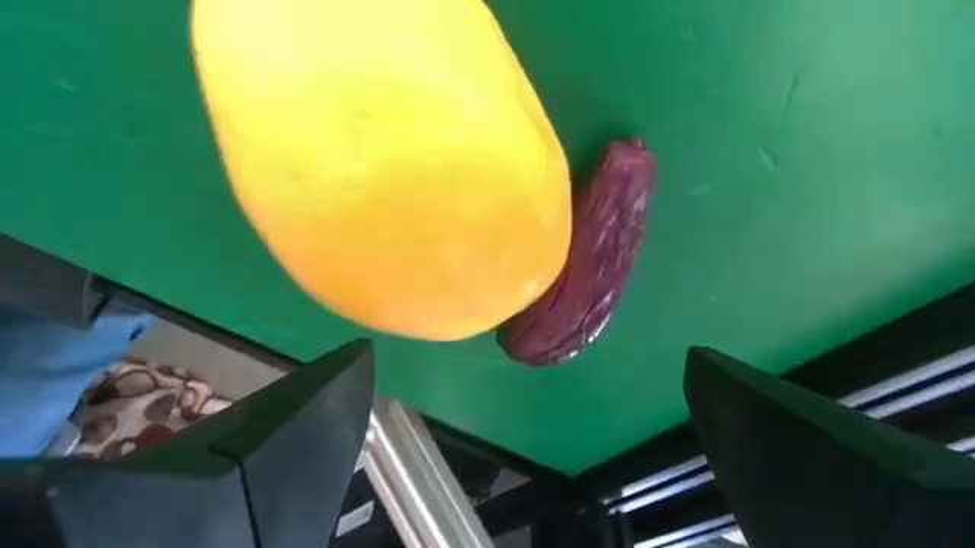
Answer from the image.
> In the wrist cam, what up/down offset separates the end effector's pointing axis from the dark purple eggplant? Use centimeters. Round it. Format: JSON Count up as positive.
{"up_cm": 2}
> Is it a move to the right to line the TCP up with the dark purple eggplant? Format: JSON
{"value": true}
